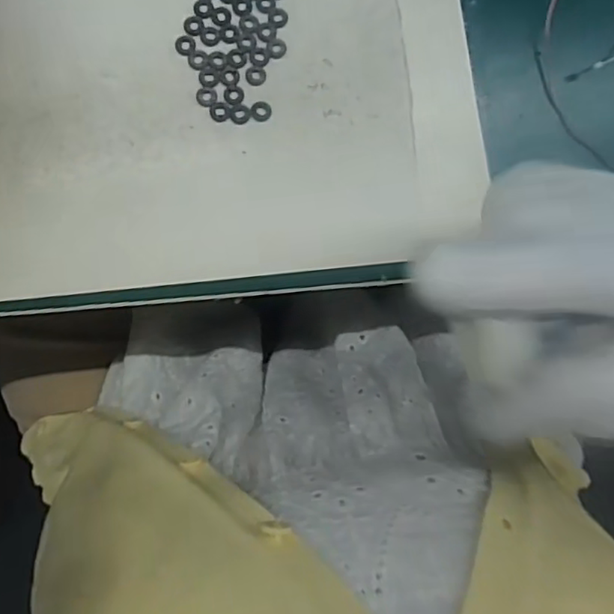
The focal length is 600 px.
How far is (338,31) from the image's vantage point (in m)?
0.299

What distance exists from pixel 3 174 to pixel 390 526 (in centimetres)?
23.0

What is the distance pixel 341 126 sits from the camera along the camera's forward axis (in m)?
0.300

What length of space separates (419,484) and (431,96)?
0.617 ft

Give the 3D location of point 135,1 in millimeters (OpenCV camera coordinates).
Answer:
(-88, -156, 274)

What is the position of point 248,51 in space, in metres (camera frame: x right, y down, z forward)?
(-0.030, -0.132, 0.288)

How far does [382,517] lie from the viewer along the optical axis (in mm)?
290

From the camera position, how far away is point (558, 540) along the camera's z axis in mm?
284

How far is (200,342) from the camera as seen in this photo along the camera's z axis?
0.459 metres

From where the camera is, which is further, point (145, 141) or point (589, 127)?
point (589, 127)

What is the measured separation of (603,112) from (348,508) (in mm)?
238

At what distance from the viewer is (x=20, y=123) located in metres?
0.267

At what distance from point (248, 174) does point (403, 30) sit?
0.116 metres

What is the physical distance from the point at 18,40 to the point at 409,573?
28.9 centimetres

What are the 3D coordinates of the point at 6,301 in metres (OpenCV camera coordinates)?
(-0.134, -0.003, 0.257)

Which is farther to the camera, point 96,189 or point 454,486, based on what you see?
point 454,486

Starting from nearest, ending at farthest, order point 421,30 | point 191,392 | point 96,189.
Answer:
point 96,189 < point 421,30 < point 191,392

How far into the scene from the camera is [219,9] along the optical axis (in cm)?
28.4

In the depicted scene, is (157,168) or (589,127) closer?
(157,168)

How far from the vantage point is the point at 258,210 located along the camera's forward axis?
0.291 metres

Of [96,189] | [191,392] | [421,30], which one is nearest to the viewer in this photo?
[96,189]

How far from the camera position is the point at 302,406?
0.394 m

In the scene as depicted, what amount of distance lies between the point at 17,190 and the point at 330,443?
0.688ft
